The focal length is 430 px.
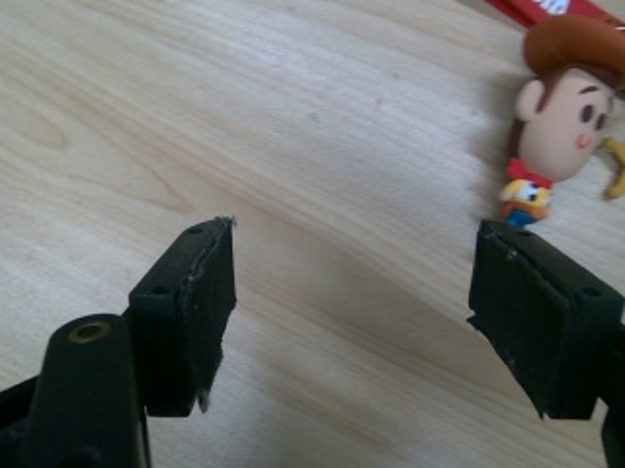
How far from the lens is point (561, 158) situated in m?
0.12

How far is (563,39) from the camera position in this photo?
0.12 metres

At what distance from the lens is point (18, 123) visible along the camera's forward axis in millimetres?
149

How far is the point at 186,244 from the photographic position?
87mm

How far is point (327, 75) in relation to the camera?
14.7 cm

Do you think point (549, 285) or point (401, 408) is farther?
point (401, 408)

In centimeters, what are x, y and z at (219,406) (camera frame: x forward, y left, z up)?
(13.7, 3.0, -5.6)

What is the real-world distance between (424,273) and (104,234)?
108mm

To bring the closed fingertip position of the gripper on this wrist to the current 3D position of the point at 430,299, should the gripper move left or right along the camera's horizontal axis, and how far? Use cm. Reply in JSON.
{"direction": "right", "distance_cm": 2.9}

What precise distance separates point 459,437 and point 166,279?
0.11 metres

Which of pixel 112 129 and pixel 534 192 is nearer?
pixel 534 192

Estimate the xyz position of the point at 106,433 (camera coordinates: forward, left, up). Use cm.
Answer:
(4.9, 2.4, -2.3)

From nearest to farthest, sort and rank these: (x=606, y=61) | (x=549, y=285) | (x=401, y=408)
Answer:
1. (x=549, y=285)
2. (x=606, y=61)
3. (x=401, y=408)

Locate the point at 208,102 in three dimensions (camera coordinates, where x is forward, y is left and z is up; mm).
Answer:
(148, 36, 46)

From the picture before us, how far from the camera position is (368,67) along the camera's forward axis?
14.7 cm

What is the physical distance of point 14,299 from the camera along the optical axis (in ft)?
0.47

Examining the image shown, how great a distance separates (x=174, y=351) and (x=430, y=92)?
4.73 inches

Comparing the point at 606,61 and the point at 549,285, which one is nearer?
the point at 549,285

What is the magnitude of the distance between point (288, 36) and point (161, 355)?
0.12 meters

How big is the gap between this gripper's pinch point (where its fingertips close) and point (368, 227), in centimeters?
3.2

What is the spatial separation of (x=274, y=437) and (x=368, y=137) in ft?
0.34

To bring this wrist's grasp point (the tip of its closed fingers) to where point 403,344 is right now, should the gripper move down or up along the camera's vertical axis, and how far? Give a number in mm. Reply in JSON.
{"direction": "down", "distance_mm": 29}

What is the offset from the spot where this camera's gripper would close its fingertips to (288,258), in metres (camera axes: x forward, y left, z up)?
(0.029, 0.018, -0.002)

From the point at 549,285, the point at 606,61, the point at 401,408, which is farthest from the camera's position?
the point at 401,408

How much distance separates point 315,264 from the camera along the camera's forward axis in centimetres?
14.1

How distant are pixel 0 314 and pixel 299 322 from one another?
0.328ft

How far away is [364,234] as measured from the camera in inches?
5.56
